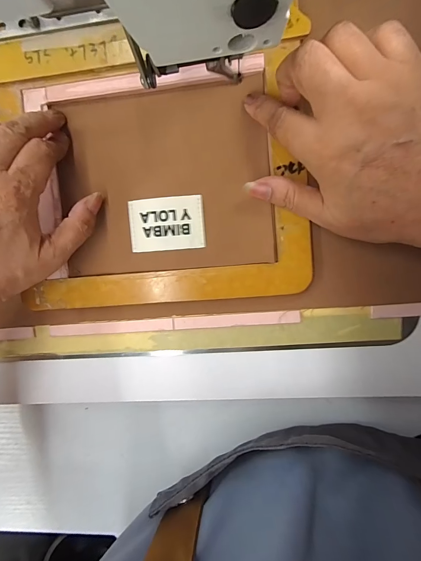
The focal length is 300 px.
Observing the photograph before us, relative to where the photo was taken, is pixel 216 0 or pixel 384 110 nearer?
pixel 216 0

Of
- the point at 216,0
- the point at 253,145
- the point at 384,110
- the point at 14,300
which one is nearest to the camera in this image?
the point at 216,0

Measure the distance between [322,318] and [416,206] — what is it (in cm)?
10.1

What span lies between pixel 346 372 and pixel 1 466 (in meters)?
0.366

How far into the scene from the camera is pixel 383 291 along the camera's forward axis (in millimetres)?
229

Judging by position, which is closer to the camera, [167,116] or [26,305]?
[167,116]

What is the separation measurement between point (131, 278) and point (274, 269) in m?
0.114

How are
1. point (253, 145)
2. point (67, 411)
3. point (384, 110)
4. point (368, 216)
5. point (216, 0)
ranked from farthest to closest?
point (67, 411), point (253, 145), point (368, 216), point (384, 110), point (216, 0)

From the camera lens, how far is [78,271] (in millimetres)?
253

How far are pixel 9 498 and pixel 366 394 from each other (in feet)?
1.248

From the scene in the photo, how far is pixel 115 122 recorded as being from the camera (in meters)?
0.238

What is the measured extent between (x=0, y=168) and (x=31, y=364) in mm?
168

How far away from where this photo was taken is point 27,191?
196mm

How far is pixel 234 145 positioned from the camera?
0.758 feet

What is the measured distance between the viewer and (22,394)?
0.272 metres

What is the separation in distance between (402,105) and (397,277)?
0.386 ft

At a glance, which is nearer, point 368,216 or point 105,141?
point 368,216

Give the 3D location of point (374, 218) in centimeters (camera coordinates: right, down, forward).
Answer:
(9.9, -3.8, 18.4)

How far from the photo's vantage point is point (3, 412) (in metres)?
0.328

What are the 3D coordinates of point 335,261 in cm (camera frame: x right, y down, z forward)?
(9.5, -1.4, 23.1)

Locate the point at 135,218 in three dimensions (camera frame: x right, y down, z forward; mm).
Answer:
(-60, -50, 243)

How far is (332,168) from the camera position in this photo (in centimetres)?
17.8

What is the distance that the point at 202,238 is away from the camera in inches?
9.36
